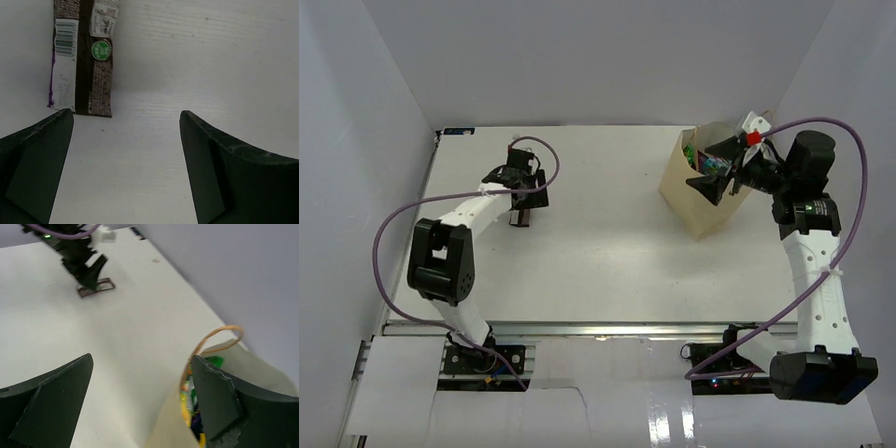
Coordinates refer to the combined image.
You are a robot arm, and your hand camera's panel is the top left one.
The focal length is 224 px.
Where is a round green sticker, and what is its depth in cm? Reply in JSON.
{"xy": [100, 50], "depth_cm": 19.2}
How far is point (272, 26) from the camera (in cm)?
20.8
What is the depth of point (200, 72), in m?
0.22
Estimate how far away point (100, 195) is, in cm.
24.7
